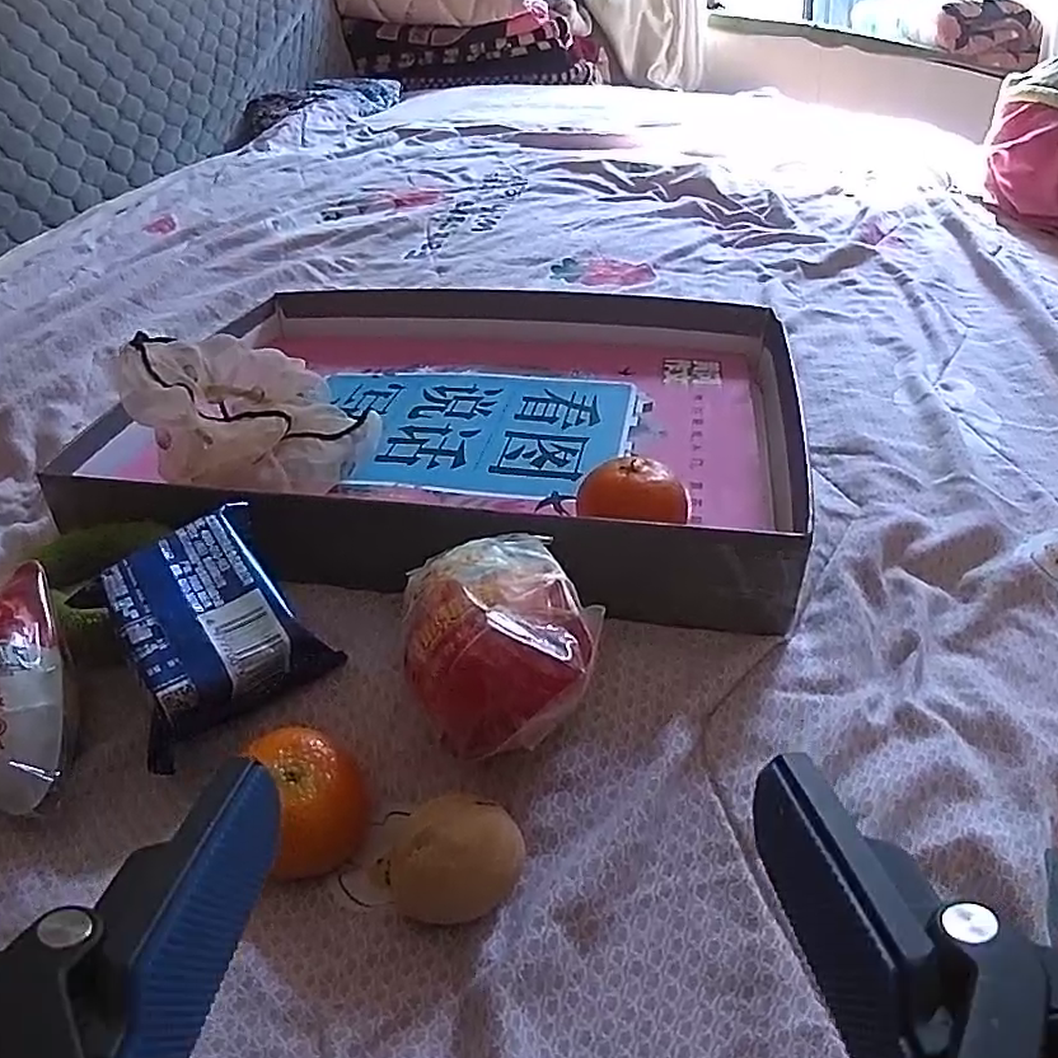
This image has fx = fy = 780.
Once the image is turned upside down by a half-turn rotation, is the red bagged snack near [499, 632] on the left or right of the blue snack packet near [209, 632]?
A) left
B) right
Answer: A)
Once the picture is given a quarter turn to the left, is the blue snack packet near [209, 632] positioned lower or higher than the red bagged snack?
A) lower
B) higher
Answer: A)
If the orange near [322, 786] were slid straight up to the top edge of the photo, would it still be in the left half?
A) no
B) yes
Answer: B)
